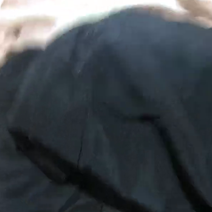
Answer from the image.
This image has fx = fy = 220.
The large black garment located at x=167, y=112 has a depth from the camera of 10.9 cm.
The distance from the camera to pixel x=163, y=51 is 12.7 cm.
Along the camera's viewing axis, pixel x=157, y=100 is 11.3 cm out.
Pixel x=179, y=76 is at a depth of 11.7 cm.
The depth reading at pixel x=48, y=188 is 11.2 cm.
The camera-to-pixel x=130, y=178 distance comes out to 10.1 cm.
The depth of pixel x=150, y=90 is 11.6 cm.
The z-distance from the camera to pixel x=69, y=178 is 11.1 cm.
